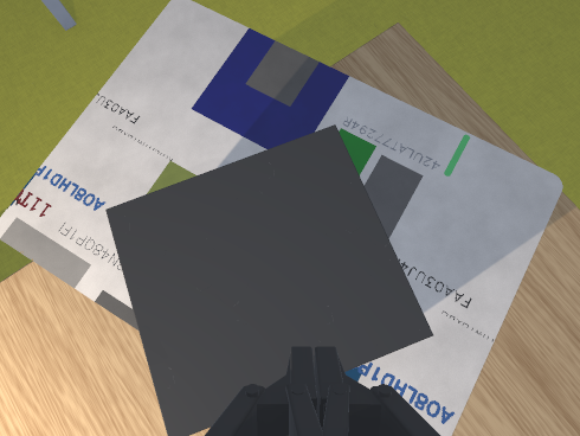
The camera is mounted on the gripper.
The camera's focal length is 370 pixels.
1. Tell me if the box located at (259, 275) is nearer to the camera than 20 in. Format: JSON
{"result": true}
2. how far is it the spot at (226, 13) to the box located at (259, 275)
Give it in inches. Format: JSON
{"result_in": 59.4}
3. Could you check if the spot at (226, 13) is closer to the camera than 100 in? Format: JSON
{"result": true}
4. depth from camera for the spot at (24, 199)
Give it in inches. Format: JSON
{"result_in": 14.4}
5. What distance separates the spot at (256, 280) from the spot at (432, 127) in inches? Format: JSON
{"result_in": 9.8}
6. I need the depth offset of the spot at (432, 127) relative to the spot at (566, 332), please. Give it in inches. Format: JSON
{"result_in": 2.3}
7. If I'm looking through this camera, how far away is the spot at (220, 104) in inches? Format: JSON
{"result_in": 15.3}
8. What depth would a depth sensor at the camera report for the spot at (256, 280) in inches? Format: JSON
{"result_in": 9.5}
